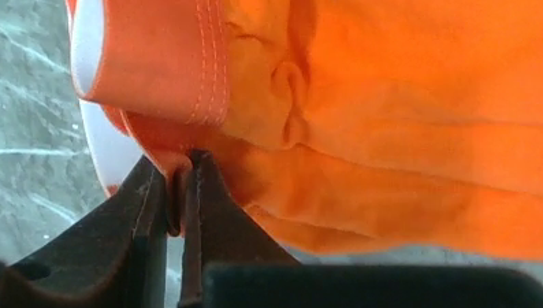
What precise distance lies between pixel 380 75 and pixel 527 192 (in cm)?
4.8

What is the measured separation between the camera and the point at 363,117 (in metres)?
0.148

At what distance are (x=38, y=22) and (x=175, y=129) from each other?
68 mm

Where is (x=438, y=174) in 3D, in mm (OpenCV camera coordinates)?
(41, 5, 154)

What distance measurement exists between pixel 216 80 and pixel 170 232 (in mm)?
48

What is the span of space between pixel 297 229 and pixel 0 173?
10.4 centimetres

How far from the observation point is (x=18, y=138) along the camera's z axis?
0.190m

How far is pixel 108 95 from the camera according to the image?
0.126 m

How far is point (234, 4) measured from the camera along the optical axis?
0.132 meters

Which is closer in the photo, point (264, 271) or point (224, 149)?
point (264, 271)

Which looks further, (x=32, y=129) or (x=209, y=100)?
(x=32, y=129)

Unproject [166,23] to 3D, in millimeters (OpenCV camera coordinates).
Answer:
(-22, -28, 122)

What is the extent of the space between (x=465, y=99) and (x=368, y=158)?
27 mm

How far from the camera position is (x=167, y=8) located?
0.401 ft

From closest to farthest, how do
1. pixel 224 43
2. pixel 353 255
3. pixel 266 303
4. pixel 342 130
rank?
pixel 266 303 → pixel 224 43 → pixel 342 130 → pixel 353 255

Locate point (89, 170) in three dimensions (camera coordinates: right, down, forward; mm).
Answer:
(-60, 5, 191)

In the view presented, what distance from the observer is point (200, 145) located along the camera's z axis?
0.148m

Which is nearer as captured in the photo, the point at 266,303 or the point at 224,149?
the point at 266,303

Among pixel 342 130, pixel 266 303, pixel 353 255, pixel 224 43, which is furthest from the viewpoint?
pixel 353 255

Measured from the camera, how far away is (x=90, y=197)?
0.195 meters

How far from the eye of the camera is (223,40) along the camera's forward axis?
5.12 inches

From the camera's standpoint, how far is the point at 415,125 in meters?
0.149

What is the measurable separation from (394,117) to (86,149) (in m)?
0.098
